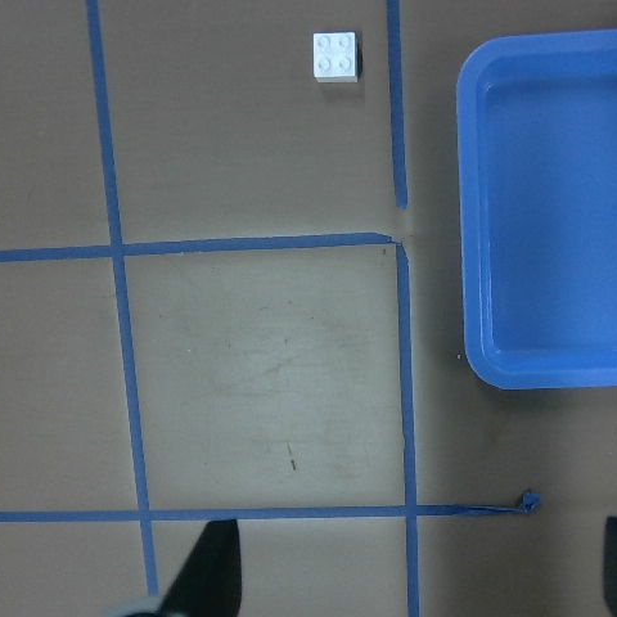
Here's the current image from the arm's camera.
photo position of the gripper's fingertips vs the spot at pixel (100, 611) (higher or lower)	higher
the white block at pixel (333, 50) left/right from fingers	2.0 inches left
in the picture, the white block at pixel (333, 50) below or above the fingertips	above
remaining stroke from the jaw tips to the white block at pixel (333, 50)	13.0 inches
